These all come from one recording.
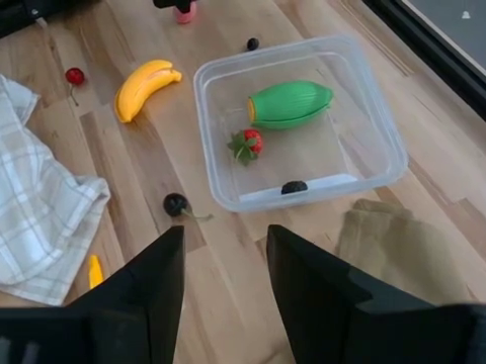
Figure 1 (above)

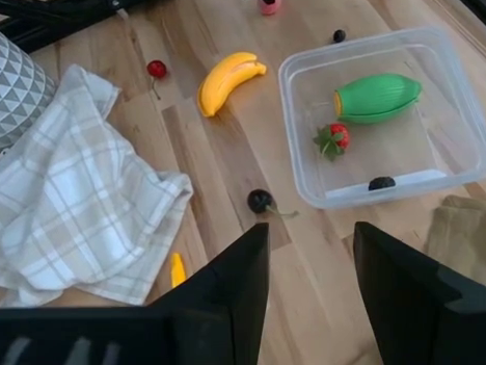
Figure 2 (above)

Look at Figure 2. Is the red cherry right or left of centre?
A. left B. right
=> A
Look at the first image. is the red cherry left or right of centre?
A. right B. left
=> B
